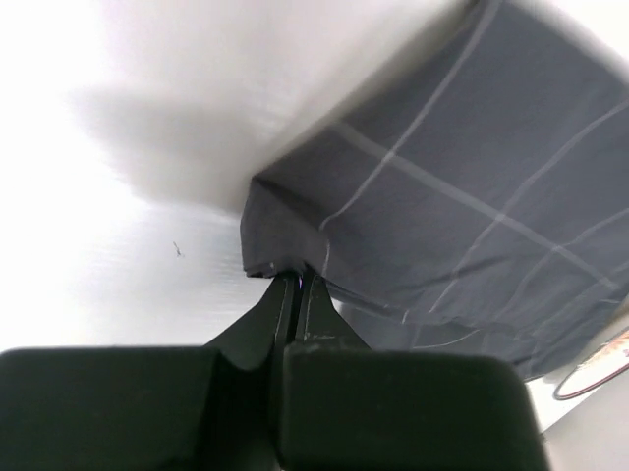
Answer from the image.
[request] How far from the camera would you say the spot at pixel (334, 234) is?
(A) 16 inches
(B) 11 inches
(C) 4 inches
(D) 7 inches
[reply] D
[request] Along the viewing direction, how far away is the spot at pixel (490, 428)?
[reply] 1 inch.
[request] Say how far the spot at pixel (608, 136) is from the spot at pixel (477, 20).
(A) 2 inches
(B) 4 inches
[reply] B
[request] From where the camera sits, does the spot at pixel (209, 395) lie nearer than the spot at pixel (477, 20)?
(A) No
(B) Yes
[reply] B
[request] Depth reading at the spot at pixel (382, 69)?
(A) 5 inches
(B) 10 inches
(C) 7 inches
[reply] A
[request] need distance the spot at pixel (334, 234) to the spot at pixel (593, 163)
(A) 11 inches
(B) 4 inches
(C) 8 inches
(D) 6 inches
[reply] D
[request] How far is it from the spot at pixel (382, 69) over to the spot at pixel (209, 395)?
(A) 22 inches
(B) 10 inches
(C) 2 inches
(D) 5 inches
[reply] D
